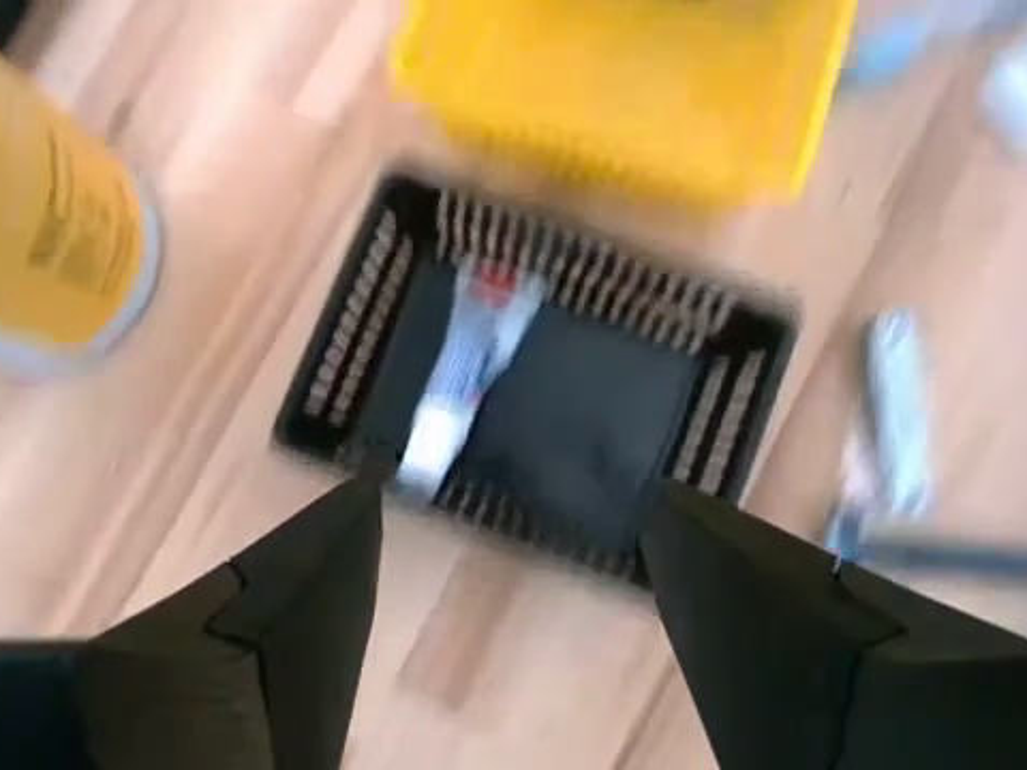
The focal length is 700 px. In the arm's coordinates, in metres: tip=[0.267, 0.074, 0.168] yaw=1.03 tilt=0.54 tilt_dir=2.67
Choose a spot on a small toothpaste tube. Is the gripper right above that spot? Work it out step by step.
Small toothpaste tube: pixel (497, 296)
Going straight down, the gripper lands at: (500, 519)
Error right in the image ≈ 0.001 m
Error up in the image ≈ 0.088 m
Image right, in the arm's axes = (cos(yaw), sin(yaw)) = (cos(1.03), sin(1.03)) = (0.515, 0.857)
Image up, in the arm's axes = (-sin(yaw), cos(yaw)) = (-0.857, 0.515)
Move = error right * image right + error up * image up = 0.001 * (0.515, 0.857) + 0.088 * (-0.857, 0.515) = (-0.075, 0.046) m
Goal = tip + move = (0.267, 0.074) + (-0.075, 0.046) = (0.192, 0.120) m
Length of the move = sqrt((-0.075)^2 + 0.046^2) = 0.088 m
Lined up (within 0.02 m)? 0.088 >= 0.02, so no
